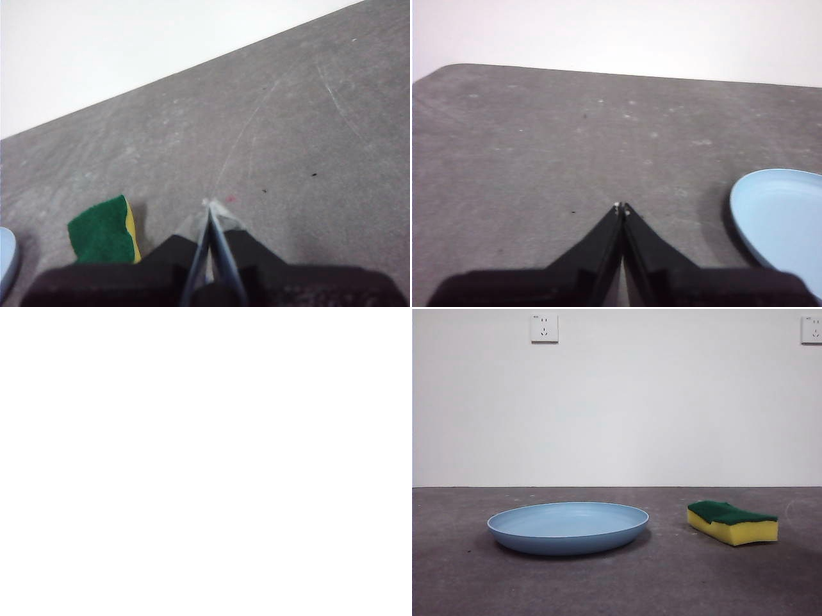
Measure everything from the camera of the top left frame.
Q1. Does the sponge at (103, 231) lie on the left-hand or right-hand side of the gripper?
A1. Looks like left.

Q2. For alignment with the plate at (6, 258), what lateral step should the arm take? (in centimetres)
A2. Estimate: 24.1 centimetres to the left.

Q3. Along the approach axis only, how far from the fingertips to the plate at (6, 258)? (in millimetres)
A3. That'd be 157 millimetres.

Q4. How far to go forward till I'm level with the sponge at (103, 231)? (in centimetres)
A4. 12.5 centimetres more.

